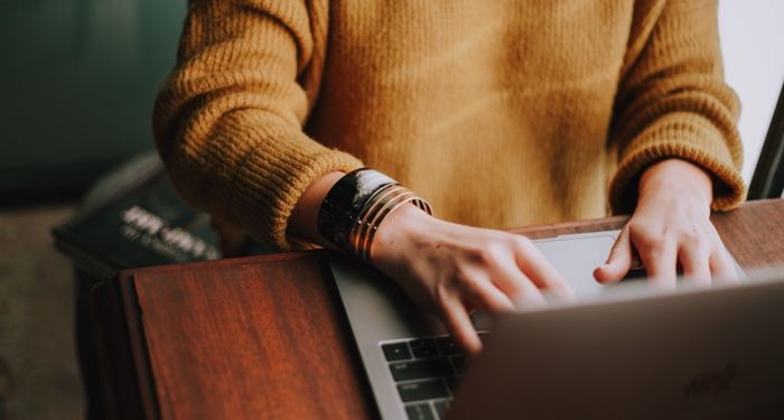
Going straight from the stacked bracelet seen at 362,210 to the keyboard key seen at 421,369 covers 13.2 cm.
Going straight from the black bracelet seen at 348,204 to the point at 557,338 covers 23.5 cm.
Going straight from the point at 416,42 to the point at 621,192 covers 21.7 cm.
Seen from the camera, the black bracelet seen at 348,204 lies at a depth of 78.1 cm.
